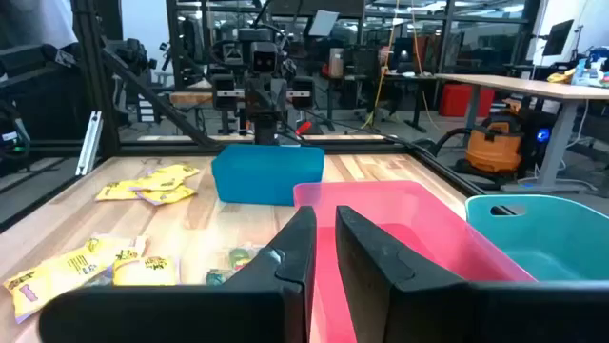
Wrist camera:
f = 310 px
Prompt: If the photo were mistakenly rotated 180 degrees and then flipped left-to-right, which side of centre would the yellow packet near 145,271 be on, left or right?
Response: left

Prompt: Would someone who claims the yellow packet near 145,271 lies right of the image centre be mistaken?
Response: yes

